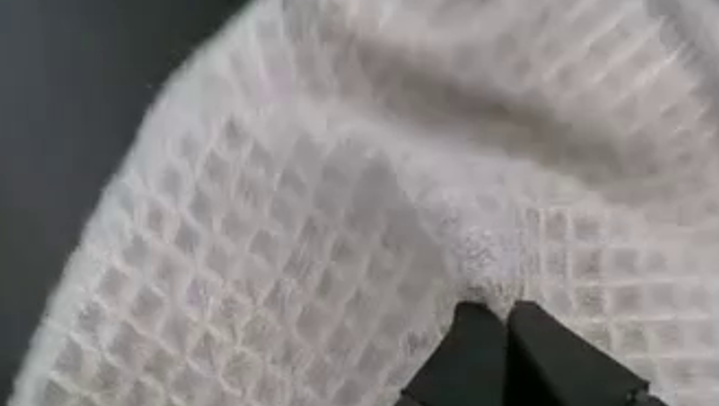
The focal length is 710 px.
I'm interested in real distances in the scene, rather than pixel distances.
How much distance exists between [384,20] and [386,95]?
14mm

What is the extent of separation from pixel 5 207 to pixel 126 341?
4.6 cm

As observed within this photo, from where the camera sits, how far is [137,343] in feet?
0.41

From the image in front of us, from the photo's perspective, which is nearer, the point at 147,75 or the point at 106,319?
the point at 106,319

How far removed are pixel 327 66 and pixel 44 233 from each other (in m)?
0.07

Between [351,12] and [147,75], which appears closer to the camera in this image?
[351,12]

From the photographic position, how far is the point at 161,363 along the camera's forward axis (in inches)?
4.87

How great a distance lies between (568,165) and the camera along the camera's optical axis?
0.456 ft

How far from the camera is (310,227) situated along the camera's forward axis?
0.417 ft

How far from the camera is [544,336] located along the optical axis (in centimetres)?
8.8

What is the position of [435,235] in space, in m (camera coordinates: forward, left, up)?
(0.121, -0.013, -0.006)

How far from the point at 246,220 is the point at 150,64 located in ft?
0.17

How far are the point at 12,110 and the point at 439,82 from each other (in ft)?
0.29

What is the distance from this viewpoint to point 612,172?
0.14 m

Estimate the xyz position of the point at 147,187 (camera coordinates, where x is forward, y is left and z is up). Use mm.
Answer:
(130, 37, 3)

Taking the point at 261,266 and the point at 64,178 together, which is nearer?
the point at 261,266

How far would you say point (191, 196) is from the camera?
0.13 m

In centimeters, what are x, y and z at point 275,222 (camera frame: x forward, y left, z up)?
(12.8, 1.4, -0.4)

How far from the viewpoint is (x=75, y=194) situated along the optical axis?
0.15 m

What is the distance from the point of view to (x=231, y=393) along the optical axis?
124 mm

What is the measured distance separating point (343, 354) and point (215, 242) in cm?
3.0
